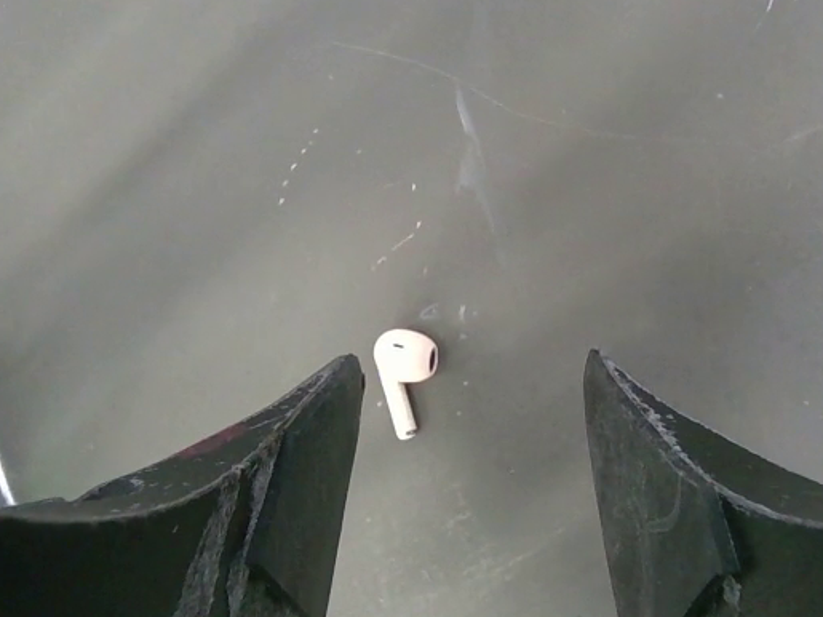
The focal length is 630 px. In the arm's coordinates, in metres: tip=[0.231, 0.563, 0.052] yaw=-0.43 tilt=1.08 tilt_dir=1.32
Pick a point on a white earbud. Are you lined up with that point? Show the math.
White earbud: pixel (405, 352)
Going straight down, the gripper lands at: (506, 374)
Gap right in the image ≈ -0.027 m
Gap up in the image ≈ 0.006 m
Image right, in the arm's axes = (cos(yaw), sin(yaw)) = (cos(-0.43), sin(-0.43)) = (0.909, -0.417)
Image up, in the arm's axes = (-sin(yaw), cos(yaw)) = (0.417, 0.909)
Move = gap right × image right + gap up × image up = -0.027 × (0.909, -0.417) + 0.006 × (0.417, 0.909) = (-0.022, 0.017) m
New position = tip + move = (0.231, 0.563) + (-0.022, 0.017) = (0.209, 0.580) m
Length of the move = √((-0.022)² + 0.017²) = 0.028 m
Lined up (within 0.02 m)? 0.028 ≥ 0.02, so no
